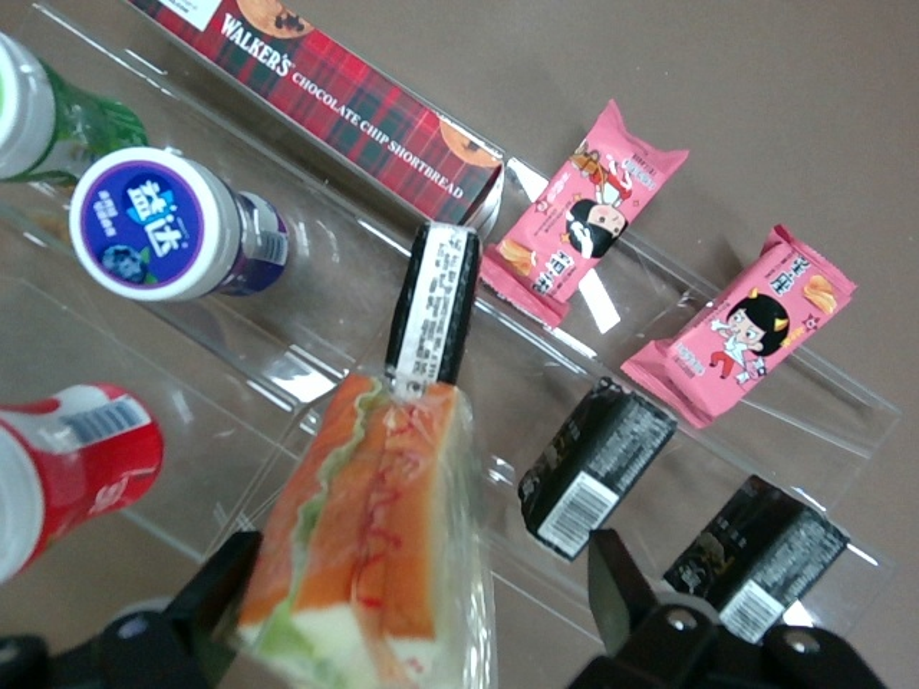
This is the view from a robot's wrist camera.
[INFO] the black-and-white packet located at (434, 300) to the sandwich located at (366, 533) straight line: 11 centimetres
[INFO] the sandwich located at (366, 533) z-depth: 14 centimetres
[INFO] the black-and-white packet located at (434, 300) camera depth: 22 centimetres
[INFO] the black-and-white packet located at (434, 300) length: 7 centimetres
[INFO] the black-and-white packet located at (434, 300) grip opening: 3 centimetres
